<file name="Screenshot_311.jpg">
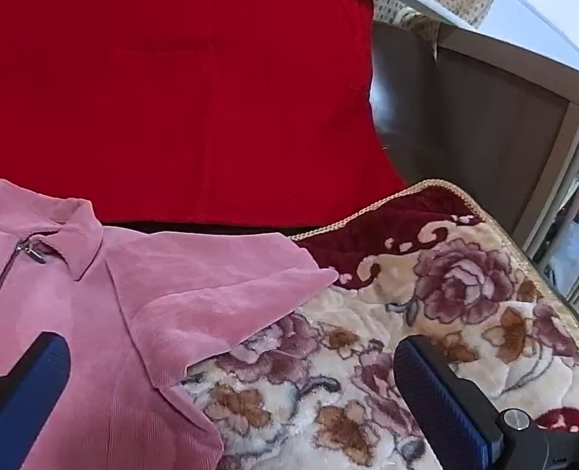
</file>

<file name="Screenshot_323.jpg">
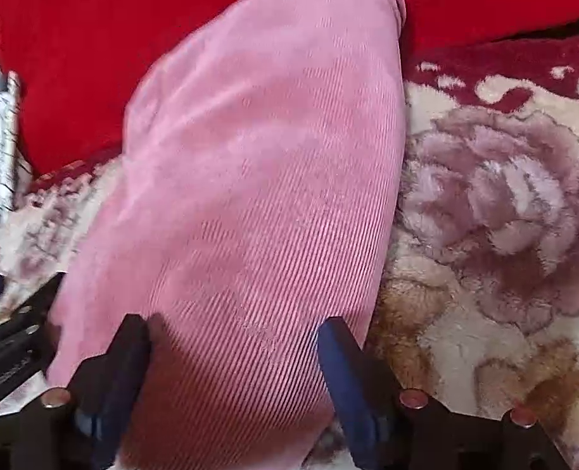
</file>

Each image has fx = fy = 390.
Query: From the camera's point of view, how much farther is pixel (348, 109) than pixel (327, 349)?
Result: about 70 millimeters
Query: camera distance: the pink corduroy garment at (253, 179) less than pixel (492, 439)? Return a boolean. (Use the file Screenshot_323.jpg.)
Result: false
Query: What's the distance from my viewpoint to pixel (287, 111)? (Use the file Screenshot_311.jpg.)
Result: about 669 millimeters
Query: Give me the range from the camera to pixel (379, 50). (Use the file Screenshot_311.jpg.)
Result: about 827 millimeters
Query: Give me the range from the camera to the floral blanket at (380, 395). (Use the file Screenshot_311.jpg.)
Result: about 371 millimeters
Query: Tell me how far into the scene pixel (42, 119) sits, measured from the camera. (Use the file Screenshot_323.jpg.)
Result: about 571 millimeters
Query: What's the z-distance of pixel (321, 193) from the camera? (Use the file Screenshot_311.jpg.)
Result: about 691 millimeters
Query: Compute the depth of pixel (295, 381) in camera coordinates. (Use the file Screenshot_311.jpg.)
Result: about 351 millimeters
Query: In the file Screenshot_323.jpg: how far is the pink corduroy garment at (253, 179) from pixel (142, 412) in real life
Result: about 95 millimeters
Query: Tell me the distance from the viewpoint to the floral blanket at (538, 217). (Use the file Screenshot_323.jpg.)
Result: about 174 millimeters
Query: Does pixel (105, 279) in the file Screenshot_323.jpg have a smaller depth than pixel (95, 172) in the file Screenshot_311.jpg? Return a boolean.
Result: true
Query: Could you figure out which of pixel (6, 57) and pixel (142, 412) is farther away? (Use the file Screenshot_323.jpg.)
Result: pixel (6, 57)
